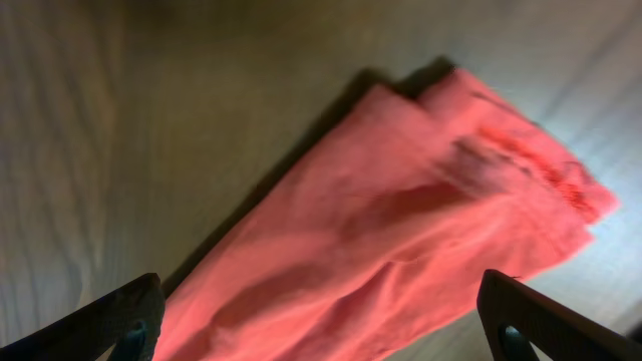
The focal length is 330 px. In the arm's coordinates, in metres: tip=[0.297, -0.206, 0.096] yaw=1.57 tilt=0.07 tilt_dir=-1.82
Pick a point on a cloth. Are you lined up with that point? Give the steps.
Cloth: pixel (435, 195)
Where the gripper would land: (330, 167)
Error right in the picture ≈ 0.062 m
Error up in the picture ≈ -0.014 m
Picture right, in the arm's axes = (cos(yaw), sin(yaw)) = (cos(1.57), sin(1.57)) = (0.001, 1.000)
Picture up, in the arm's axes = (-sin(yaw), cos(yaw)) = (-1.000, 0.001)
Move = error right × picture right + error up × picture up = 0.062 × (0.001, 1.000) + (-0.014) × (-1.000, 0.001) = (0.014, 0.062) m
Goal = tip + move = (0.297, -0.206) + (0.014, 0.062) = (0.311, -0.144) m
Length of the move = √(0.014² + 0.062²) = 0.064 m
Lined up (within 0.02 m)? 0.064 ≥ 0.02, so no
